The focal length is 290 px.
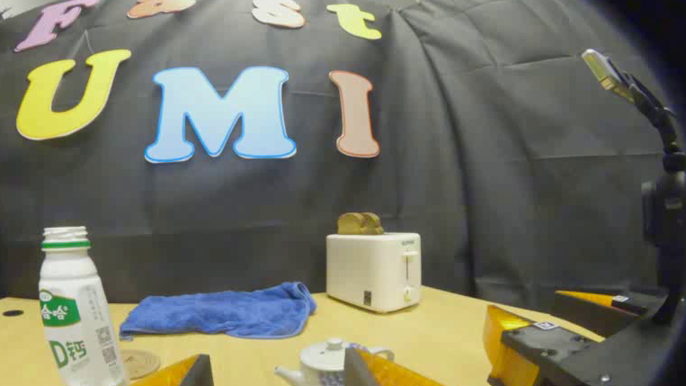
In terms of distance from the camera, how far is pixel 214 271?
63.9 centimetres

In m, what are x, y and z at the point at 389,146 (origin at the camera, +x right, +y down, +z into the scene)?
(0.164, -0.182, 0.968)

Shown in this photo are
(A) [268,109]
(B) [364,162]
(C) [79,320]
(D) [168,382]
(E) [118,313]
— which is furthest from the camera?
(B) [364,162]

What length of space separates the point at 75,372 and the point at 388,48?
1.384 meters

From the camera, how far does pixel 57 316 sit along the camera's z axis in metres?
0.111

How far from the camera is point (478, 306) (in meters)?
0.559

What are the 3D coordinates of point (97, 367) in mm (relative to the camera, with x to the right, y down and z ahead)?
(-186, 155, 122)

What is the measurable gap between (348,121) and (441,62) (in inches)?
18.10

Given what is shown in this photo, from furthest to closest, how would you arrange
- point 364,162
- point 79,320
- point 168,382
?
point 364,162, point 79,320, point 168,382

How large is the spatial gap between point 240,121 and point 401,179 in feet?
1.822

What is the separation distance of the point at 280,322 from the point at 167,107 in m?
0.693

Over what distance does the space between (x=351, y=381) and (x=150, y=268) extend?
66.3 centimetres

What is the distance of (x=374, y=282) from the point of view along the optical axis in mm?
571

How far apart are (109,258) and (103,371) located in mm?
550

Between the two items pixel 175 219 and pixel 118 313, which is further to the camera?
pixel 175 219

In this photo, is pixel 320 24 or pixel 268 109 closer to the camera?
pixel 268 109

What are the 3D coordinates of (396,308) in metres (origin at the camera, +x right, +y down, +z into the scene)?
(0.126, 0.266, 0.558)

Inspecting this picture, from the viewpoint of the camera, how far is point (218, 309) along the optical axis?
1.535 ft

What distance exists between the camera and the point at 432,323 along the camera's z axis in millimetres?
483

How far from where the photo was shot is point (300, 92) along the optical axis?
0.857 meters

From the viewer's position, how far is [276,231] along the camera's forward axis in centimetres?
73.3

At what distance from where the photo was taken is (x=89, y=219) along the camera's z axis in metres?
0.511

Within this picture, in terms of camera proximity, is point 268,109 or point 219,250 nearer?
point 219,250
